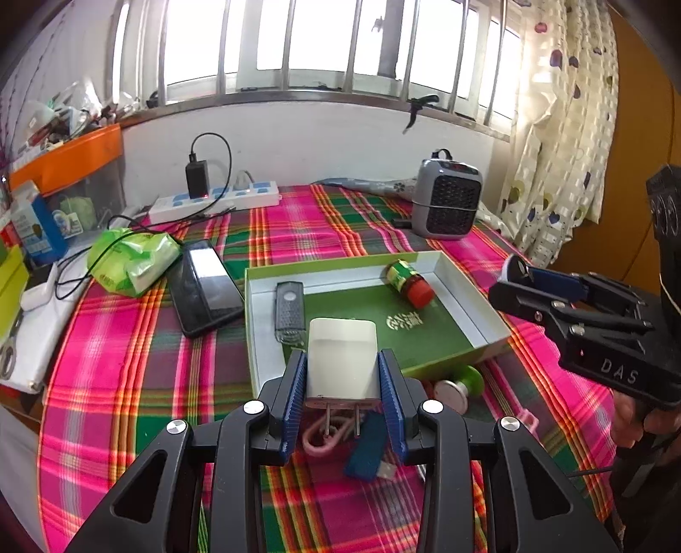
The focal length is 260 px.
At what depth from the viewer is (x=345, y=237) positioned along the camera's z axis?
1.210ft

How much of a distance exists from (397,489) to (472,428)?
12.0cm

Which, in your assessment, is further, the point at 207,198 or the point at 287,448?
the point at 207,198

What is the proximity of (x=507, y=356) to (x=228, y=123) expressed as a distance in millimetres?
619

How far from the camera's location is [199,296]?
0.252 m

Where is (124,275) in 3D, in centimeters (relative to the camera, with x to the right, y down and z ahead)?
(-24.1, -1.5, 22.2)

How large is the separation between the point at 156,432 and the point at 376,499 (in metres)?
0.173

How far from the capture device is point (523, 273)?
14.6cm

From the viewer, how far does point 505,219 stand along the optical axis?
22.88 inches

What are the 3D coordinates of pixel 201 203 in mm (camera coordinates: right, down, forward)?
(-243, -151, 398)

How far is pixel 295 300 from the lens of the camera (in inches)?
9.49

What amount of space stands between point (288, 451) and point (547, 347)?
328mm

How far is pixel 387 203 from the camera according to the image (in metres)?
0.506

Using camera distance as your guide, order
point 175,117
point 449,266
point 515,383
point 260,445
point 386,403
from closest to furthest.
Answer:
point 260,445 → point 386,403 → point 515,383 → point 449,266 → point 175,117

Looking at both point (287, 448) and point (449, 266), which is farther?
point (449, 266)

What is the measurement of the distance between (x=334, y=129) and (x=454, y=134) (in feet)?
1.040

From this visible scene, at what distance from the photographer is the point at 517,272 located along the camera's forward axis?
14.3 cm

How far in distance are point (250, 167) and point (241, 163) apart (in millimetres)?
23

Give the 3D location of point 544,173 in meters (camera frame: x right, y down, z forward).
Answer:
(0.522, -0.297, 0.469)

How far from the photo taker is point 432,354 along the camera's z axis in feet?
0.768

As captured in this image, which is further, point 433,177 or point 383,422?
point 433,177

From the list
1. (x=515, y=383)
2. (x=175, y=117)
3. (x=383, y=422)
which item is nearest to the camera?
(x=383, y=422)

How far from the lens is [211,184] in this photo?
19.74 inches
